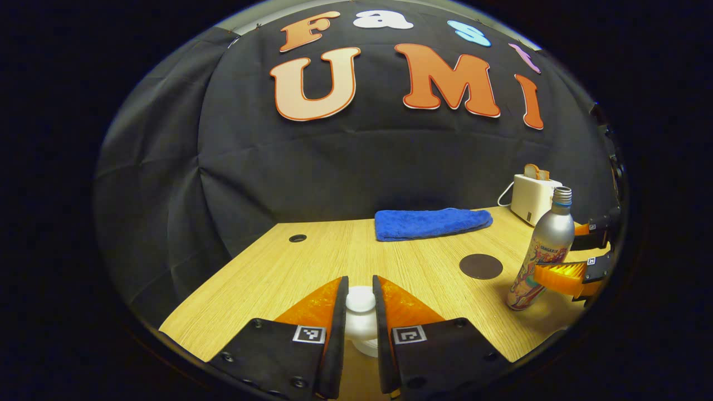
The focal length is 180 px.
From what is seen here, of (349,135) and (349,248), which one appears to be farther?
(349,135)

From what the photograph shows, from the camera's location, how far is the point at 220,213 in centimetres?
56.1

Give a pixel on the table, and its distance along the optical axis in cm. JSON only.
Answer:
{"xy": [333, 256], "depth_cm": 43.3}

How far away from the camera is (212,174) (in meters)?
0.499

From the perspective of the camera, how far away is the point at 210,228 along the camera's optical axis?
521mm

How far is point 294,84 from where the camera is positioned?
1.487ft

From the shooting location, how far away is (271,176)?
59.1 cm

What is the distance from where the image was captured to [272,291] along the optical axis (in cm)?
28.0

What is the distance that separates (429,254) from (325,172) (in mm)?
428

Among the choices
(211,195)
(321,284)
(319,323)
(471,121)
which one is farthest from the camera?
(211,195)

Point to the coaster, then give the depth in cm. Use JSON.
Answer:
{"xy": [481, 266], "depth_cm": 28.8}

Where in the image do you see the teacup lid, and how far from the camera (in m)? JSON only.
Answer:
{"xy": [361, 301], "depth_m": 0.108}

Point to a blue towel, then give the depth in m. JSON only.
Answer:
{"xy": [432, 223], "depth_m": 0.513}

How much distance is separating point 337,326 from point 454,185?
0.615 metres

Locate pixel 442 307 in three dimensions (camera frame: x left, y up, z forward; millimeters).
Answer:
(-126, -180, 214)

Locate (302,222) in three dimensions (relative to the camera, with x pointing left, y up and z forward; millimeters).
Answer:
(233, -81, 690)

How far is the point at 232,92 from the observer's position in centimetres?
41.7

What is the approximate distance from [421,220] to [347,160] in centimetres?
32.1

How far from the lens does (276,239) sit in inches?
21.47

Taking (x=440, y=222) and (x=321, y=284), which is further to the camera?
(x=440, y=222)

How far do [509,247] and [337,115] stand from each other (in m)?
0.654
